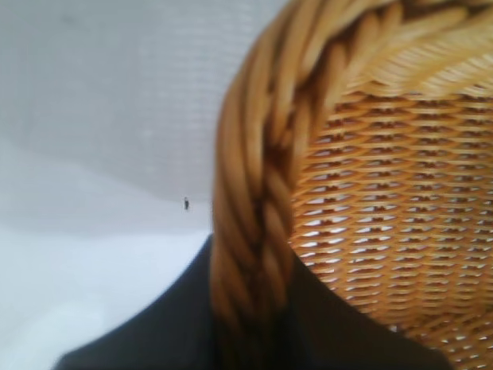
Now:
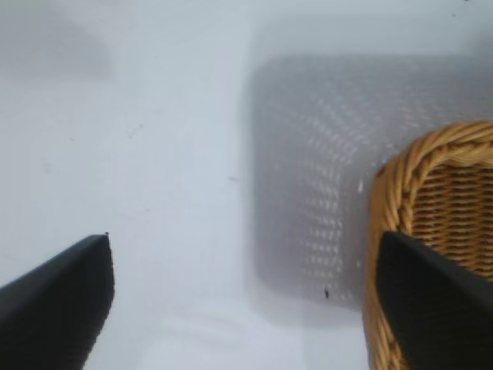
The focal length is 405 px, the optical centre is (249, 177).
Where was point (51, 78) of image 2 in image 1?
out of view
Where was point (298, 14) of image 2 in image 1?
out of view
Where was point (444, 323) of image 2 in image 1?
on the gripper
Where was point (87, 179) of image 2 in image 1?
out of view
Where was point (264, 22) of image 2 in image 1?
out of view
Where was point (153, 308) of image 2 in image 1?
out of view
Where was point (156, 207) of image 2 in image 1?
out of view
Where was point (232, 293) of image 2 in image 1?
[57, 190]
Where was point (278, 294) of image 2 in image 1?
[125, 200]
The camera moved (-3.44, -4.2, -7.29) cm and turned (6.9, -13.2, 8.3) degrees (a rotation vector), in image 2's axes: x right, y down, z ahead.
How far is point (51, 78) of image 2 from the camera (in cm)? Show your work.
Match in image 1: out of view, so can't triangulate
Estimated depth ≈ 25.8 cm
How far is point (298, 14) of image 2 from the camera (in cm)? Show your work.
Match in image 1: out of view, so can't triangulate
Estimated depth ≈ 26.0 cm
